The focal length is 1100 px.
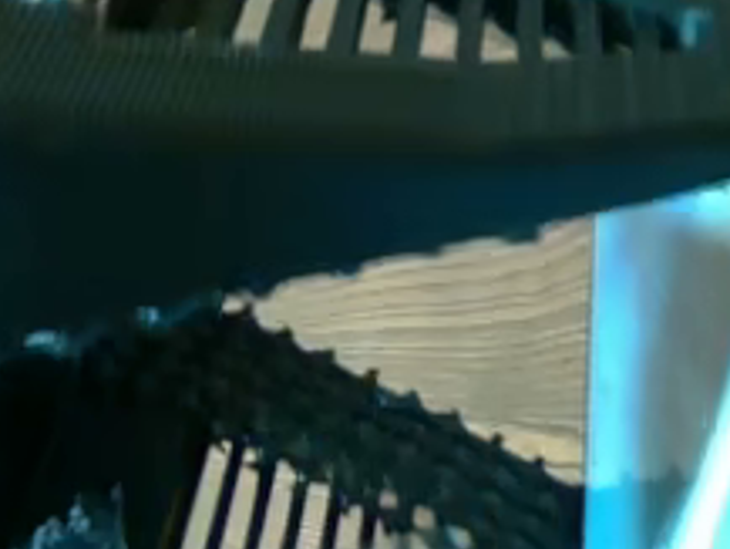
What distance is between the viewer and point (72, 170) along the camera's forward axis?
6.3 centimetres

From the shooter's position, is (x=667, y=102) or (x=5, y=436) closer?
(x=667, y=102)

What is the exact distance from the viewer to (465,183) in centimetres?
7.3

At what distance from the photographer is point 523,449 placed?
403 millimetres

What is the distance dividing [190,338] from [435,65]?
95mm

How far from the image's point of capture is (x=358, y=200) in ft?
0.235

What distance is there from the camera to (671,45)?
0.087 meters

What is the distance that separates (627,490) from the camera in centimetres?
12.6

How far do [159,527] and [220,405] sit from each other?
1.8cm

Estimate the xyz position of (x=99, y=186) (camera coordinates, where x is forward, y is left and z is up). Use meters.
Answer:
(0.064, 0.015, 0.005)

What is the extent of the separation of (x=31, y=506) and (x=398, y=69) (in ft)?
0.316

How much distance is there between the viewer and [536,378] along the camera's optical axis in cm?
40.8

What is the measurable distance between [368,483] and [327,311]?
1.507 feet

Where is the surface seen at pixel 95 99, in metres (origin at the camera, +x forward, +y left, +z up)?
(0.062, 0.015, 0.010)

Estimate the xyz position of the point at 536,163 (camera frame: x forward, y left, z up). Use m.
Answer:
(0.074, -0.012, 0.008)

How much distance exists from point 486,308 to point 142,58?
0.398 meters

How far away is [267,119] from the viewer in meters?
0.066

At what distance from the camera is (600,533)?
13.6 centimetres

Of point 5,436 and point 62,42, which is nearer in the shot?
point 62,42

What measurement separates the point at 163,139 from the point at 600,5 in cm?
4.2
